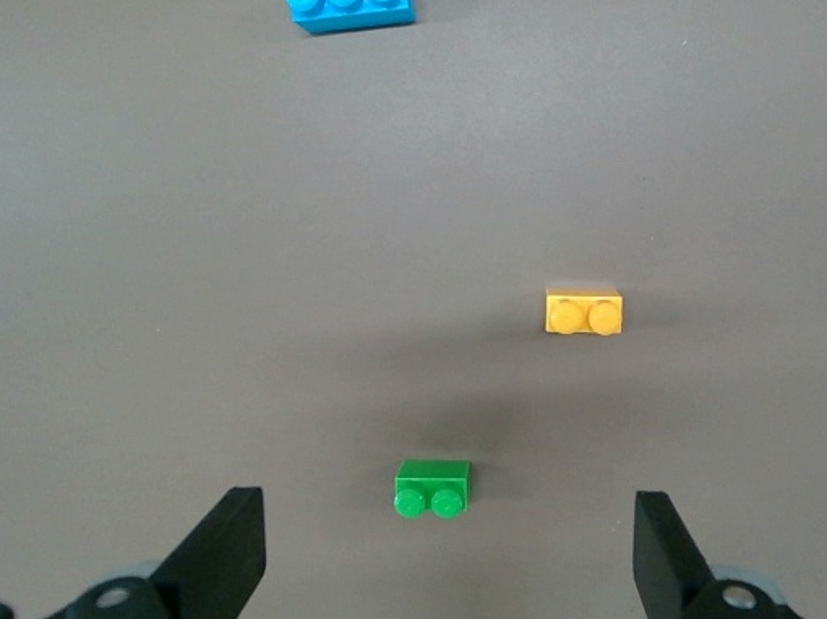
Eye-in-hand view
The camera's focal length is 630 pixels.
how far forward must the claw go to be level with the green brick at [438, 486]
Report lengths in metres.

0.37 metres.

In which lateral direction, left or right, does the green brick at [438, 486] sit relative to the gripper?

Left.

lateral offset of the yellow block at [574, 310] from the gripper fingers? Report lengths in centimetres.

Right: 8 centimetres.

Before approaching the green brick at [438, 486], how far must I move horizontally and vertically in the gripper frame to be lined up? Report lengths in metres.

Left: 0.04 metres; down: 0.16 metres.

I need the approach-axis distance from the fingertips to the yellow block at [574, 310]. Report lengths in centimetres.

35 centimetres.

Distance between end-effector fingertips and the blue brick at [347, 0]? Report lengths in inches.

17 inches.

